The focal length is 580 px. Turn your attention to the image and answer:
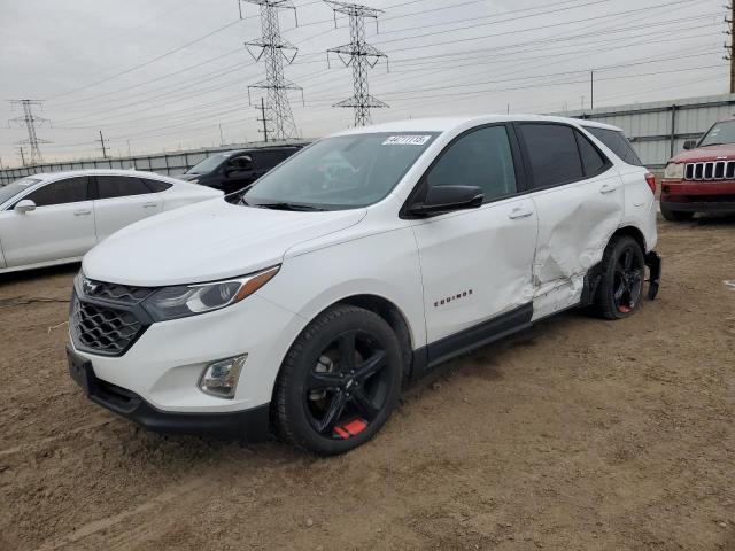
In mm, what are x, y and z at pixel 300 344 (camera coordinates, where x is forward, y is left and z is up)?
(2691, 314, -324)

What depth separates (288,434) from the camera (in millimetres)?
2748

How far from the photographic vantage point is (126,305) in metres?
2.57

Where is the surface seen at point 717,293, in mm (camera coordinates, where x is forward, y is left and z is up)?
(5680, -3445, -175)

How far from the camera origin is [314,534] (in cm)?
241

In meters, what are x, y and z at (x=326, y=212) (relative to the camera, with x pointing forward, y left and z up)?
(3.11, 0.22, 0.34)

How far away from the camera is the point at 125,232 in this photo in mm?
3449

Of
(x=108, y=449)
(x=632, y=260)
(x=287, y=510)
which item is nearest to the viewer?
(x=287, y=510)

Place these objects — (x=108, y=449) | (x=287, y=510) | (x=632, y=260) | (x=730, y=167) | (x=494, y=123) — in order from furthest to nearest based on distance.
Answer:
(x=730, y=167)
(x=632, y=260)
(x=494, y=123)
(x=108, y=449)
(x=287, y=510)

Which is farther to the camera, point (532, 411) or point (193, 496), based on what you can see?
point (532, 411)

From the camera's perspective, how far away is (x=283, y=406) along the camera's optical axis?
2.68 m

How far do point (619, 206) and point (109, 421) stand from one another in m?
4.06

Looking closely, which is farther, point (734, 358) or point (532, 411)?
point (734, 358)

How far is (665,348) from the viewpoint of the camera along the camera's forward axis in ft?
14.1

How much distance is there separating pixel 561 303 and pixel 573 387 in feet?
2.55

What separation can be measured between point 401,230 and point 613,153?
2.70 metres

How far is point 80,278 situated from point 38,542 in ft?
4.18

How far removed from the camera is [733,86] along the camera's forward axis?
24016 millimetres

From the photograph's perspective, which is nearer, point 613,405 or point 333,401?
point 333,401

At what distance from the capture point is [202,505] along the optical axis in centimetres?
263

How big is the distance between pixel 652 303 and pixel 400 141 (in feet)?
10.7

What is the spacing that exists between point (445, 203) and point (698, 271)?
191 inches

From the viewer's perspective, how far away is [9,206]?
24.4ft
